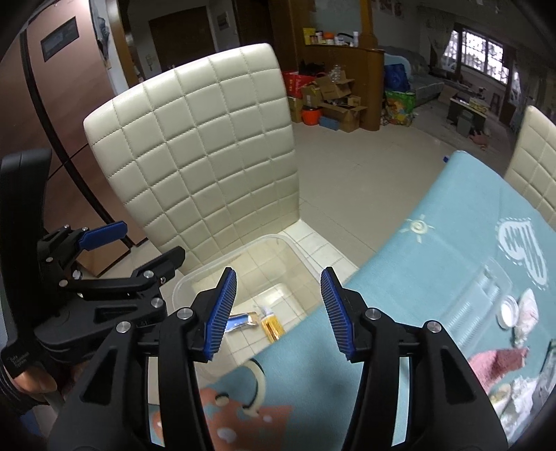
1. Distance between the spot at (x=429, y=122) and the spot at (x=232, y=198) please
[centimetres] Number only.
284.5
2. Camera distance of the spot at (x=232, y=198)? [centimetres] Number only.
47.3
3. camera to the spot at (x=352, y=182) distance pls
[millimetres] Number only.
1410
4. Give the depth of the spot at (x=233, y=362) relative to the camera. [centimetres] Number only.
40.5
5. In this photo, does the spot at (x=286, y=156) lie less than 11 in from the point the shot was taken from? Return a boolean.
false
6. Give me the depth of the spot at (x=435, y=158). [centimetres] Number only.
151.8
